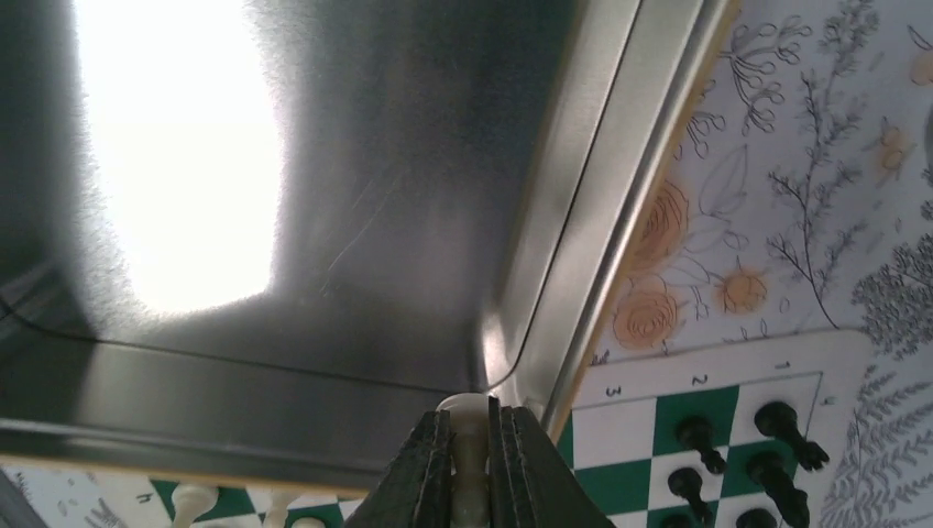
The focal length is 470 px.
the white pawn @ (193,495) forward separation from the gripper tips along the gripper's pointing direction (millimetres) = 63
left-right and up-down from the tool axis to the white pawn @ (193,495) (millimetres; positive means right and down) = -120, 100
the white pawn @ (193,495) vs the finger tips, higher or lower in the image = lower
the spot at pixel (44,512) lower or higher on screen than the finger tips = lower
